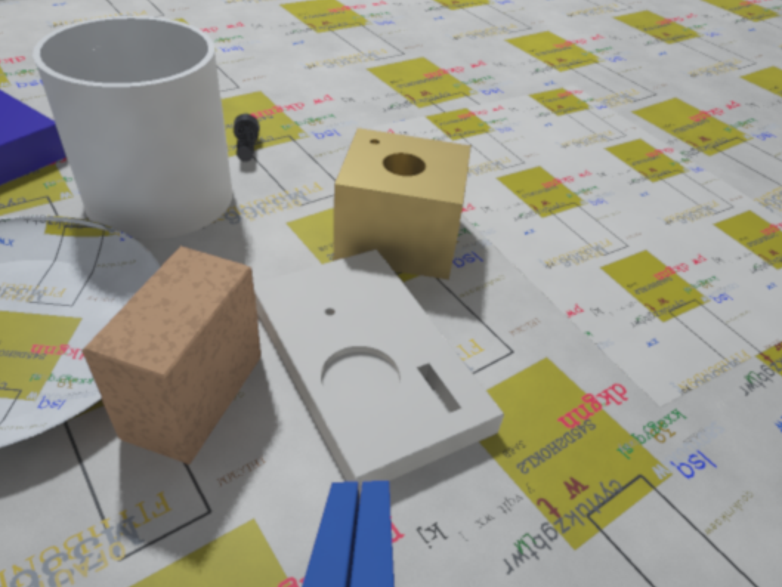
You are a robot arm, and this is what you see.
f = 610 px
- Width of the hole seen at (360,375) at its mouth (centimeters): 3.7 cm
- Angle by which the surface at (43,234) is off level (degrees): 28°
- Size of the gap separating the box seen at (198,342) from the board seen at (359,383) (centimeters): 0.8 cm
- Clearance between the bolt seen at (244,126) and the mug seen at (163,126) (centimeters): 1.3 cm
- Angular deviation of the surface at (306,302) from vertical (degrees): 90°
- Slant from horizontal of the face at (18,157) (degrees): 90°
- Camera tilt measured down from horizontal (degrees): 43°
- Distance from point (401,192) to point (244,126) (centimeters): 16.9 cm
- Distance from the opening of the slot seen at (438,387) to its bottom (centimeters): 1.2 cm
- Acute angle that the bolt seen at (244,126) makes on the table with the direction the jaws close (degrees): 83°
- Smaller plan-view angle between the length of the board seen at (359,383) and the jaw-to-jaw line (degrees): 62°
